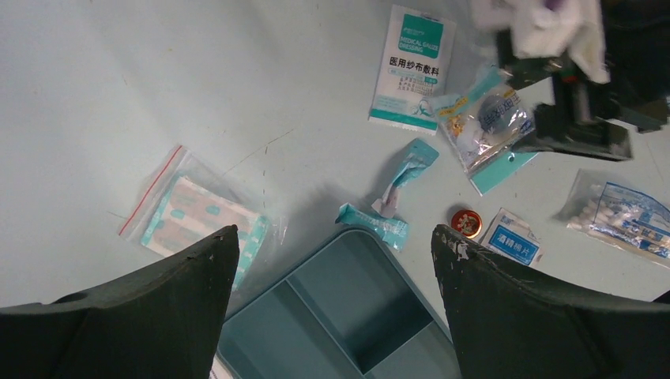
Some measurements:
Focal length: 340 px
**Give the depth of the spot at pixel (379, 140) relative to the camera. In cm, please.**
29.5cm

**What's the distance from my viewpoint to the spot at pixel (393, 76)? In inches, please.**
11.5in

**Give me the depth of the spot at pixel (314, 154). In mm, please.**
291mm

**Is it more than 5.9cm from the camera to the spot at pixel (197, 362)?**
yes

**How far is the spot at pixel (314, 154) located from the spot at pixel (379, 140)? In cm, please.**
5.7cm

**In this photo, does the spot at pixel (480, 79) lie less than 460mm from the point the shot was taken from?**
yes

